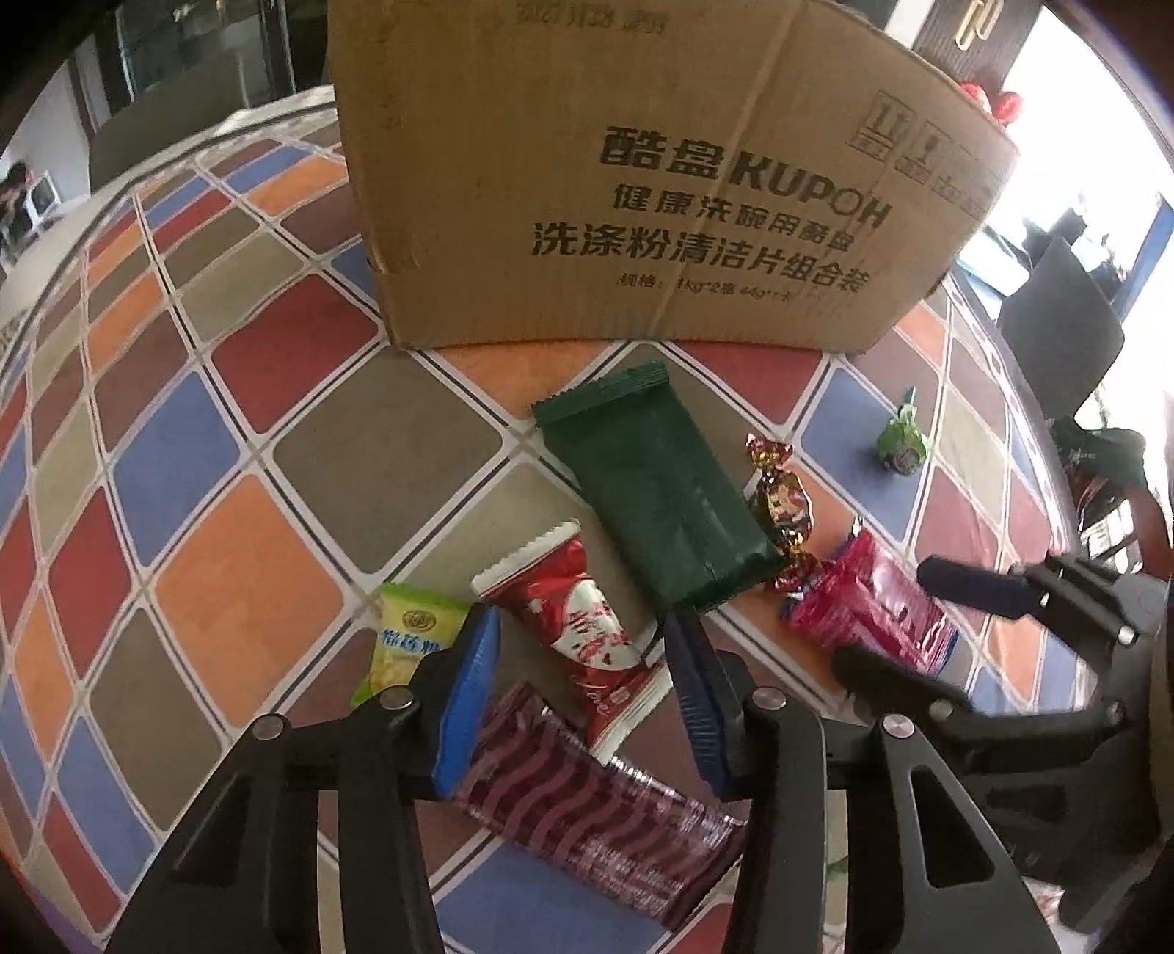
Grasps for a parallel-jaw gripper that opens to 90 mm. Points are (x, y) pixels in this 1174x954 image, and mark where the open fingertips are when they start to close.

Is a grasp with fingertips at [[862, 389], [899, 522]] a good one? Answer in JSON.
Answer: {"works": false, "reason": "blocked"}

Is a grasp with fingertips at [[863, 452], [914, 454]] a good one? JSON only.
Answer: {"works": true}

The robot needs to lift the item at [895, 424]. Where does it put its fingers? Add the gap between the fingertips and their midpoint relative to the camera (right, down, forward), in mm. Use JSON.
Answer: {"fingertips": [[850, 462], [929, 470]], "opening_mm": 58, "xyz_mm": [140, -15, 168]}

